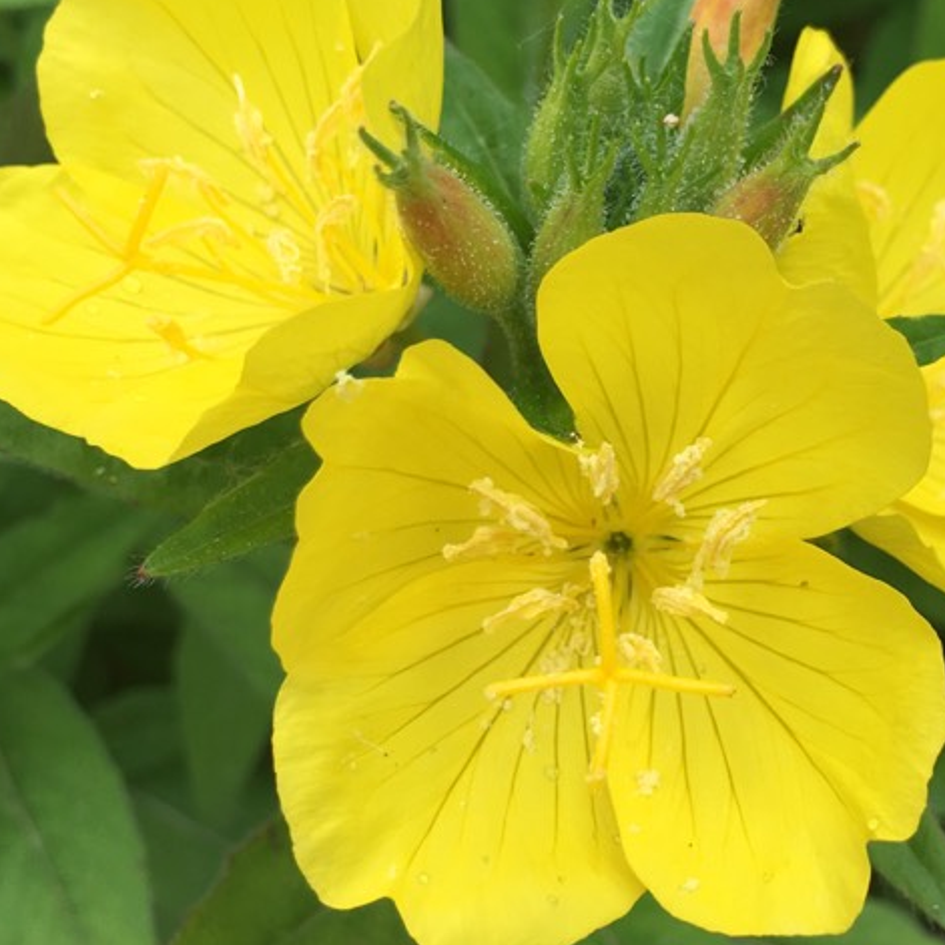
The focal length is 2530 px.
Quick one: depth of the yellow flower seen at x=610, y=612? A rough figure will do. Don't use digits.
One hundred fifty-three millimetres
how far away is the point at x=299, y=775 from the camera in this shot
A rough figure will do. Don't use digits.
One hundred fifty-five millimetres
hey which is further back, the green leaf seen at x=45, y=865 or the cluster of buds seen at x=633, y=127
The green leaf
the depth at the point at x=747, y=699? A rough figure will do. Don't use digits.
One hundred sixty-two millimetres
Is distance camera to the point at x=576, y=701 smaller than 69 millimetres? (yes/no)
No
How far off is the point at x=793, y=151 from whoever took this picture? A rough figure will do. Don't use digits.
One hundred fifty-one millimetres
